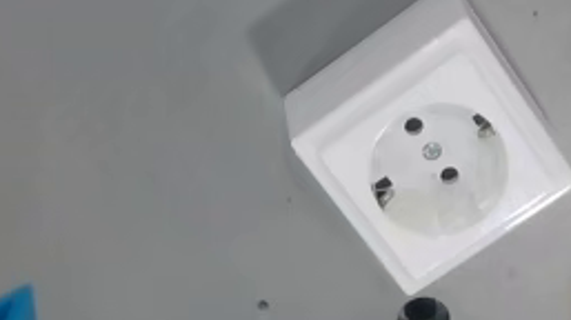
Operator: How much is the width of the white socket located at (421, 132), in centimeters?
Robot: Close to 6.2 cm.
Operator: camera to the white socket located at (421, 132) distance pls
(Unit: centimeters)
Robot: Its depth is about 39.7 cm.
